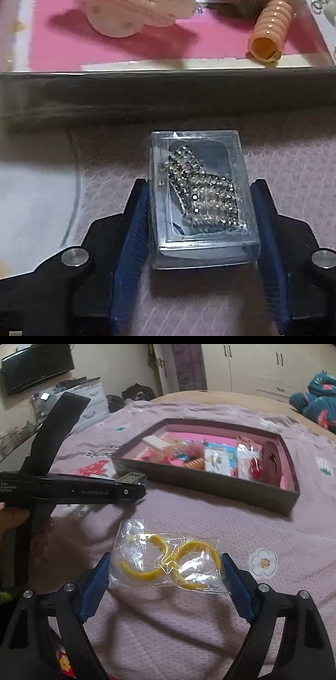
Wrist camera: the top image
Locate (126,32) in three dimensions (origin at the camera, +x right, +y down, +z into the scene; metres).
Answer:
(-0.021, -0.065, 0.164)

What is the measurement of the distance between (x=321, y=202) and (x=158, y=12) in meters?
0.11

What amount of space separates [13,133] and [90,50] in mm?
54

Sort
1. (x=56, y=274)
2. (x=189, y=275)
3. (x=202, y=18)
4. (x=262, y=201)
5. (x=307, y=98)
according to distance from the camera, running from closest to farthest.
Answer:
(x=56, y=274) < (x=262, y=201) < (x=189, y=275) < (x=307, y=98) < (x=202, y=18)

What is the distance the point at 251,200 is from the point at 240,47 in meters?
0.10

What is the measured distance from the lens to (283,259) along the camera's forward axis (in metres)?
0.08

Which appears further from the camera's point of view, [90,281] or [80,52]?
[80,52]

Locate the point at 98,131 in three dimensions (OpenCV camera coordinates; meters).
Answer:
(-0.029, -0.015, 0.146)

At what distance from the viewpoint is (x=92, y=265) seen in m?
0.08

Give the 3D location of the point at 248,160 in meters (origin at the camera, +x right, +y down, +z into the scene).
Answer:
(0.034, -0.003, 0.148)

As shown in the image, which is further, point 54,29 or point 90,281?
point 54,29

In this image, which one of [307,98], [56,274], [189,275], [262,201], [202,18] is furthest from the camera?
[202,18]

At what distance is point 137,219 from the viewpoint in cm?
10.5

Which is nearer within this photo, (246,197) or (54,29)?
(246,197)

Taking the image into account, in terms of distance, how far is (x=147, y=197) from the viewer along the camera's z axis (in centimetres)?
11.5

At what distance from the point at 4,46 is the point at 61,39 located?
2.9cm

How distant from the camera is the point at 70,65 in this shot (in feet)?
0.51

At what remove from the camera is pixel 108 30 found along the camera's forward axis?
0.538 feet

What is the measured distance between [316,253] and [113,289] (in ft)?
0.16

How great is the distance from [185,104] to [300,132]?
0.06 m

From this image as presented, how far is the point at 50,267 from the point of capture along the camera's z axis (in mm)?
82

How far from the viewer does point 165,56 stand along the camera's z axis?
6.50 inches

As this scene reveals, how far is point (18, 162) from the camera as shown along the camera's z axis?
5.34 inches
